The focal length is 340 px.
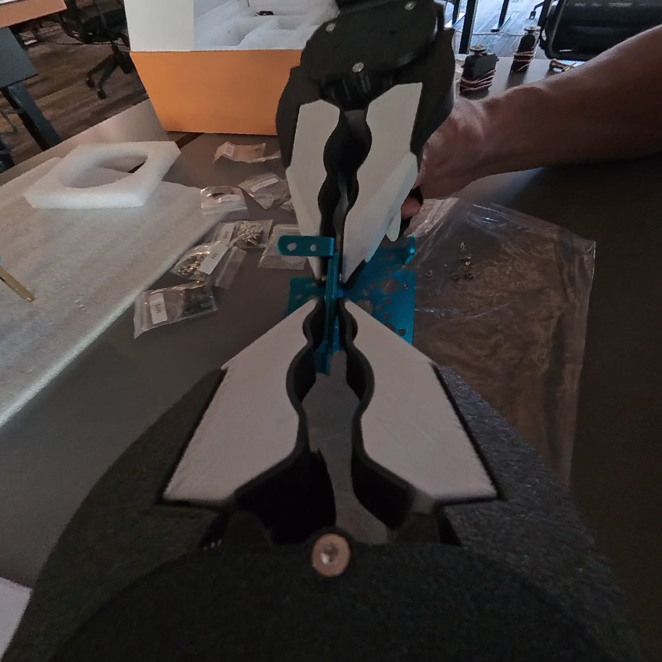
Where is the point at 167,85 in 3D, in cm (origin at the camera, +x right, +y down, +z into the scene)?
(-19.6, -29.6, 41.7)

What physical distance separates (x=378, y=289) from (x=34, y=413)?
228 millimetres

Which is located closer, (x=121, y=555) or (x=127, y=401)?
(x=121, y=555)

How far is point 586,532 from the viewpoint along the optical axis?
5.7 cm

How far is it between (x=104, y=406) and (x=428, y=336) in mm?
213

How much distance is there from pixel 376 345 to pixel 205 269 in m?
0.211

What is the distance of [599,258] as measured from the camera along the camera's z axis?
261 mm

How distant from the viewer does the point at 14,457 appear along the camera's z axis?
20.0 cm

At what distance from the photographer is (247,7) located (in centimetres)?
58.9

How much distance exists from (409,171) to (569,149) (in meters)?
0.240

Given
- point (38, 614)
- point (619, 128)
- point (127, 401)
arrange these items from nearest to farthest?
point (38, 614), point (127, 401), point (619, 128)

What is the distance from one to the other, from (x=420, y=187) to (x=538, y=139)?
126 mm

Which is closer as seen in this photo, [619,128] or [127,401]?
[127,401]

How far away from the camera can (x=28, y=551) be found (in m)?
0.169

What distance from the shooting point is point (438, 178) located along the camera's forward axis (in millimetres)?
267

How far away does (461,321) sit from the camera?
0.235 m

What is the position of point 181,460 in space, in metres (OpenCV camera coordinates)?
(-0.030, 0.026, 0.070)

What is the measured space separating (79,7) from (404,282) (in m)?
4.129

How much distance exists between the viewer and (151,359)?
0.774ft

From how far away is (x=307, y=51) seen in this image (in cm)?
18.9

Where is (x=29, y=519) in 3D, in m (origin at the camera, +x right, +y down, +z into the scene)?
(-0.156, 0.098, 0.179)

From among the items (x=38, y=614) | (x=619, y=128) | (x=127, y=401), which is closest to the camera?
(x=38, y=614)
